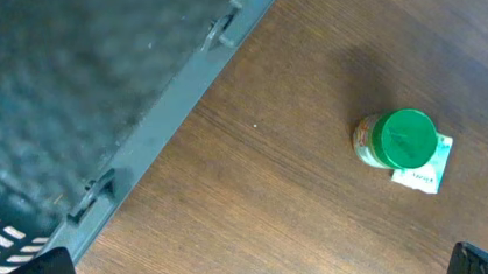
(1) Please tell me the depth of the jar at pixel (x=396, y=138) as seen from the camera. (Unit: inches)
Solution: about 16.0 inches
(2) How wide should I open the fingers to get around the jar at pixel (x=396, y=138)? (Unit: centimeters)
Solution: about 6.0 centimeters
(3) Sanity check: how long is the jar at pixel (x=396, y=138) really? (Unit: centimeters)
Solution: about 9.6 centimeters
